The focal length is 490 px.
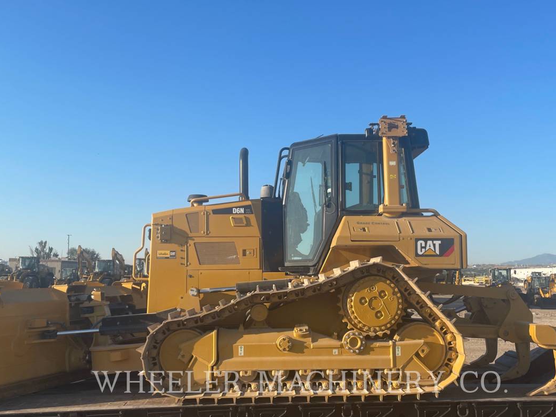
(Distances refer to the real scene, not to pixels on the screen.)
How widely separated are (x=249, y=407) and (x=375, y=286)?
1.90 m

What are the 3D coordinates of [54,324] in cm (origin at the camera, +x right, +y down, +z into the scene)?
(-282, 147, 612)

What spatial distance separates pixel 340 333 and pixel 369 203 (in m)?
1.67

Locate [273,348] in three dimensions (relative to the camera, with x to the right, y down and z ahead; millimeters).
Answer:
(-52, 1540, 5237)

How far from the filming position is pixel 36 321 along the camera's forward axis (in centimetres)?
590

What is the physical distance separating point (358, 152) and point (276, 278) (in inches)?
76.0

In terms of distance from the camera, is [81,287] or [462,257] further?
[81,287]

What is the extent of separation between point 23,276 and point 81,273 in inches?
130

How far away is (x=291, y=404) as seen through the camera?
16.8ft

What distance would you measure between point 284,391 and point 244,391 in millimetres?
442

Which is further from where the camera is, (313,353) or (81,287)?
(81,287)

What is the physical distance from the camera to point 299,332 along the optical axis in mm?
5239

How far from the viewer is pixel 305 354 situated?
5194 millimetres

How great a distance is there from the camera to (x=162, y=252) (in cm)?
635

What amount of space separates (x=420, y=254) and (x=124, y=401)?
3.80 m

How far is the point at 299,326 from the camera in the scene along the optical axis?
17.6 feet

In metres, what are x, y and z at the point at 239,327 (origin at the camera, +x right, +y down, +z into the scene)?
(-0.44, 1.36, 5.46)

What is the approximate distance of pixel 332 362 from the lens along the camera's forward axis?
5.15 meters

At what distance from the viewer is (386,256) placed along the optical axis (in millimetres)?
5715

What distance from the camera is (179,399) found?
521 cm
